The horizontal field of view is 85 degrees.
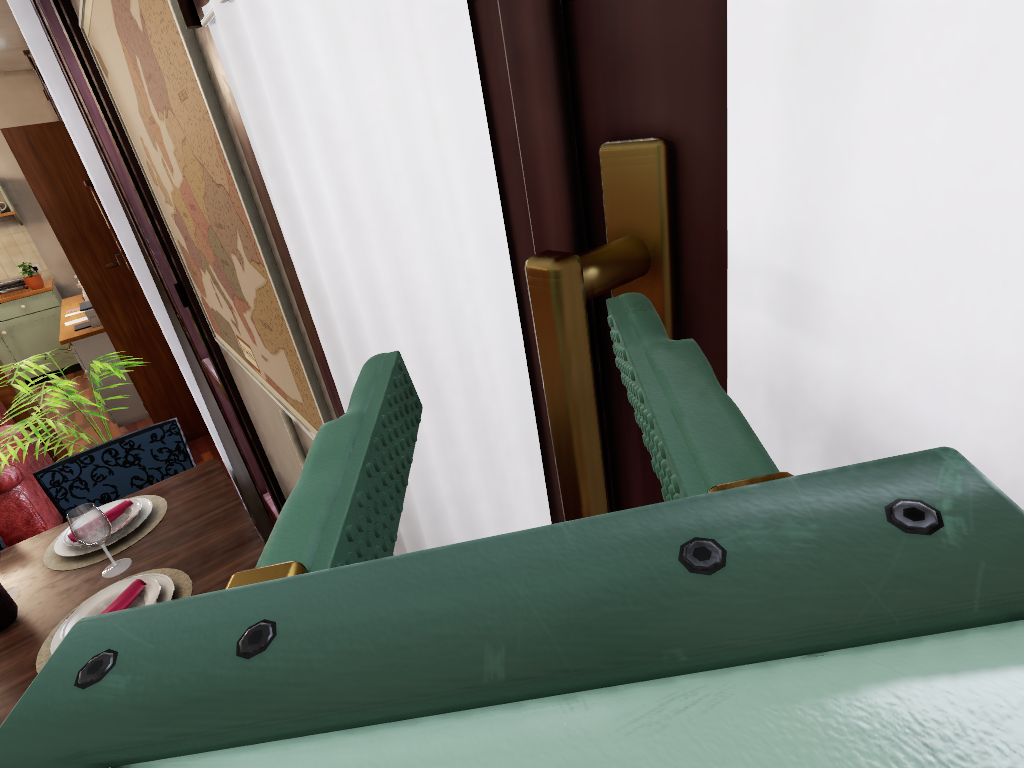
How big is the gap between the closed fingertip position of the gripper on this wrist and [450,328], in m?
0.198

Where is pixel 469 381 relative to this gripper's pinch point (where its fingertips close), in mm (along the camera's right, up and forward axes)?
(-27, -6, 205)

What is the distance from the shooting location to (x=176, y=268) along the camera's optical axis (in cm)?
178.4

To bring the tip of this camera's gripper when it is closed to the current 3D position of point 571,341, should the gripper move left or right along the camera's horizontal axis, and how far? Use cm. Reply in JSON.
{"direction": "right", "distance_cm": 2.1}

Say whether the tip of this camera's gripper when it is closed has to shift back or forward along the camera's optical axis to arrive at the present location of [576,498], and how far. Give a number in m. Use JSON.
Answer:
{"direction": "forward", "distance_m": 0.065}

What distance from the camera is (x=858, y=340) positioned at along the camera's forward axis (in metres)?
0.149

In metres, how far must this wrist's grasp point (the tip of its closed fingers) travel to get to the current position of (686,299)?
0.085

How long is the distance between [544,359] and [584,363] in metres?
0.014

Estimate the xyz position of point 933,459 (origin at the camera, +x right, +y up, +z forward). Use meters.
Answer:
(0.046, -0.008, 0.060)

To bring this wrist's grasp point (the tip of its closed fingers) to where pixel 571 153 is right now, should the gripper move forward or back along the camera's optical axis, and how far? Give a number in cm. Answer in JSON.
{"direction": "forward", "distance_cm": 5.9}

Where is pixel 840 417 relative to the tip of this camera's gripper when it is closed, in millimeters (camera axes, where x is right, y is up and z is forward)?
(96, -18, 9)

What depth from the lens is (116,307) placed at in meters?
3.401

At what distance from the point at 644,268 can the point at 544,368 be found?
0.051 m

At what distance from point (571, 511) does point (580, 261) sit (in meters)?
0.101

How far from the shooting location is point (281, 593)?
0.068m

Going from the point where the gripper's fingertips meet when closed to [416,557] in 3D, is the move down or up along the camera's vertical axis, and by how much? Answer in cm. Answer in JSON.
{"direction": "down", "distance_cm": 2.9}

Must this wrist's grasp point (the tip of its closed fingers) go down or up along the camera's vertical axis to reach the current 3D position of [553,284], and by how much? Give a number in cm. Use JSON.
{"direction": "up", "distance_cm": 2.4}

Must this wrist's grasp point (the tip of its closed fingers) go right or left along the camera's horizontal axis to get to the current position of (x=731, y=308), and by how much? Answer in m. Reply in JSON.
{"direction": "right", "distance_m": 0.074}

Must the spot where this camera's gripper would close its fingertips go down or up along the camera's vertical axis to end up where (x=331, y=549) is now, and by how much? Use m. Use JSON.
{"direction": "down", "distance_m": 0.035}

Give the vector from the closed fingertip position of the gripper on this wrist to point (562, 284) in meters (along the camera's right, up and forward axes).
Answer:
(0.017, 0.024, 0.025)
